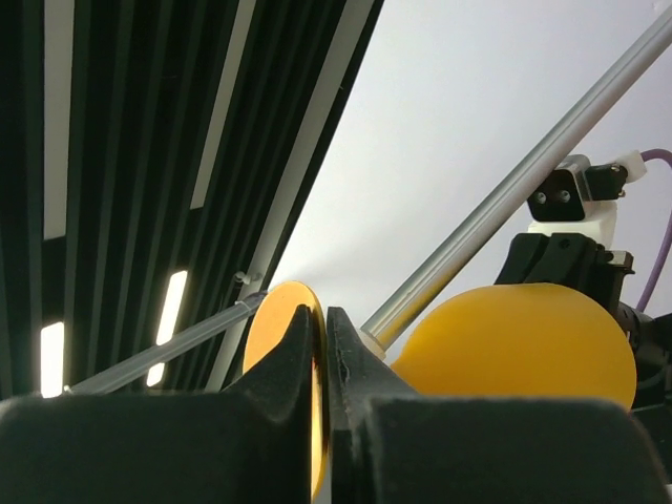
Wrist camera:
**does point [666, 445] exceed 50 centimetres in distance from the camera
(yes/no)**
no

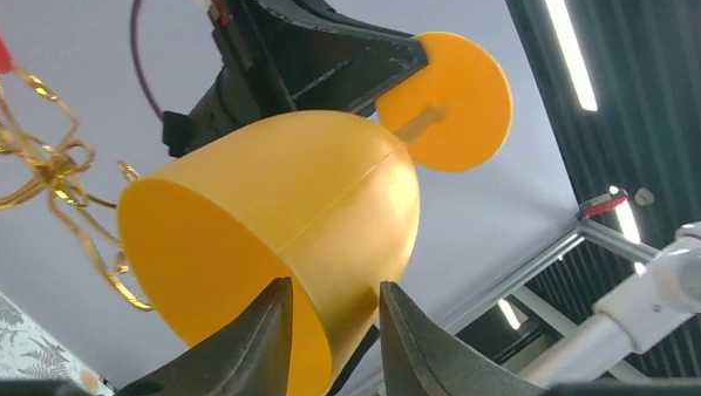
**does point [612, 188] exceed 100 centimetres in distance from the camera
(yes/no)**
yes

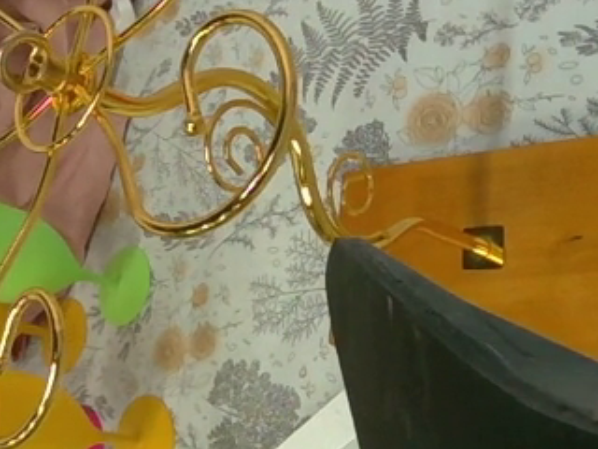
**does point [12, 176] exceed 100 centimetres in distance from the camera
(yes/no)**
no

